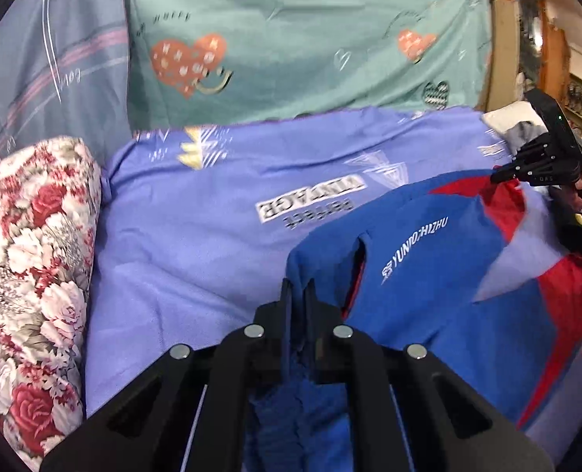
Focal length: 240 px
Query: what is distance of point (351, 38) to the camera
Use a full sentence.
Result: From the viewpoint of this photo, point (351, 38) is 40.4 centimeters away.
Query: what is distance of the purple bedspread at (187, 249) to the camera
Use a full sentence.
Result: From the viewpoint of this photo, the purple bedspread at (187, 249) is 29.8 centimeters away.
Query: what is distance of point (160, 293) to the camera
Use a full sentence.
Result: From the viewpoint of this photo, point (160, 293) is 25.6 centimeters away.
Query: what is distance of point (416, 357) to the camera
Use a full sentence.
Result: From the viewpoint of this photo, point (416, 357) is 6.2 centimeters away.
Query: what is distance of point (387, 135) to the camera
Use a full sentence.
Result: From the viewpoint of this photo, point (387, 135) is 45.8 centimeters away.
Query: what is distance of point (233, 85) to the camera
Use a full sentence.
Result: From the viewpoint of this photo, point (233, 85) is 41.8 centimeters away.
